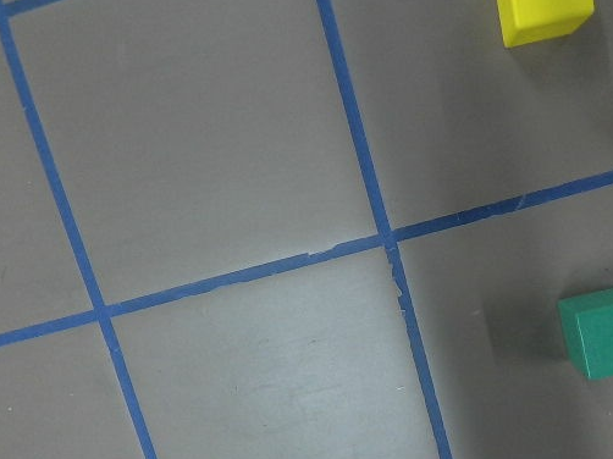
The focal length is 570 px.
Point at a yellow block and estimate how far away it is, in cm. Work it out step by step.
Location: (530, 18)
Endpoints: (501, 21), (584, 21)
Apparent size = 584 - 501 = 83 px
True size ≈ 5.3 cm
Distance = focal length * true size / apparent size = 570 * 5.3 / 83 = 36.4 cm
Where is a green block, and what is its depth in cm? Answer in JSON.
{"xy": [606, 324], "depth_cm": 38.5}
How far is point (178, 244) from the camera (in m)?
0.443
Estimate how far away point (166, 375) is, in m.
0.462
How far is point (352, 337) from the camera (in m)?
0.448
